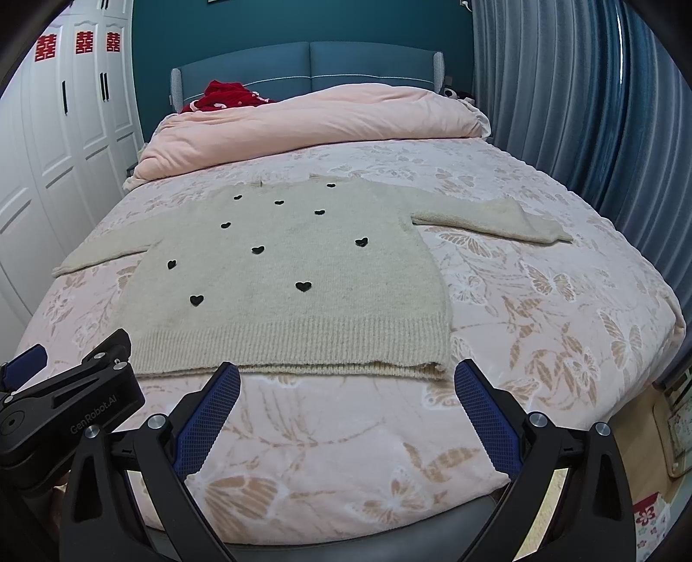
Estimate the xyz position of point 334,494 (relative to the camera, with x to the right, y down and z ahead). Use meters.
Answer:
(-0.012, 0.173, 0.180)

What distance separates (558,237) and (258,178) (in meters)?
0.809

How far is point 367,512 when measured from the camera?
0.172 meters

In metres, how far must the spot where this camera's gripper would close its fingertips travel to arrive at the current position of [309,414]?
0.134

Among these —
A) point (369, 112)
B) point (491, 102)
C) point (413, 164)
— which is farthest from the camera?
point (491, 102)

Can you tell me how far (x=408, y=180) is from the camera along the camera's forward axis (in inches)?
26.49

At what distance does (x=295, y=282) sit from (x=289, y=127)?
0.821 meters

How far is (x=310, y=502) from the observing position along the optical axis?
0.174 m

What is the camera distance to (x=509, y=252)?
0.427 m

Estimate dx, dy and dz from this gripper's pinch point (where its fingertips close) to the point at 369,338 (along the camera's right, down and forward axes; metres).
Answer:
(0.022, 0.017, 0.164)

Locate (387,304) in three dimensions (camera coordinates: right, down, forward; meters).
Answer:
(0.049, 0.018, 0.328)

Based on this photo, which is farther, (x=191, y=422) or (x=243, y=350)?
(x=243, y=350)

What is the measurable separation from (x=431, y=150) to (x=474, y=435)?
105.6 cm

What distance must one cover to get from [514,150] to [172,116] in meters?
2.194

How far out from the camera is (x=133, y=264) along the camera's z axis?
1.367ft

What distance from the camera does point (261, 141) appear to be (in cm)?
85.8

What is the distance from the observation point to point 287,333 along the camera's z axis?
29.2 centimetres

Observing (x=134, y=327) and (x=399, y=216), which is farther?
(x=399, y=216)

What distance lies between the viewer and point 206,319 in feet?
1.009

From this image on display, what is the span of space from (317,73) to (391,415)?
1.981 metres

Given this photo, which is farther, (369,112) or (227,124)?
(369,112)

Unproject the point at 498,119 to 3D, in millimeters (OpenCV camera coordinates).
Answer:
(1136, -1292, 1490)

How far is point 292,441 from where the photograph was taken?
0.693 ft

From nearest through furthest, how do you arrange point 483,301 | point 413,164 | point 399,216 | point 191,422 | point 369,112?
point 191,422
point 483,301
point 399,216
point 413,164
point 369,112

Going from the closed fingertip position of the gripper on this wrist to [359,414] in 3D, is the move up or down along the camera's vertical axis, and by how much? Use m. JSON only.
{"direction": "down", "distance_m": 0.079}

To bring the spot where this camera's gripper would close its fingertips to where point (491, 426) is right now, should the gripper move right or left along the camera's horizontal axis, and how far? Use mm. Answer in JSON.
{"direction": "right", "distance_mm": 48}

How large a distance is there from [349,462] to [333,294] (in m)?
0.200
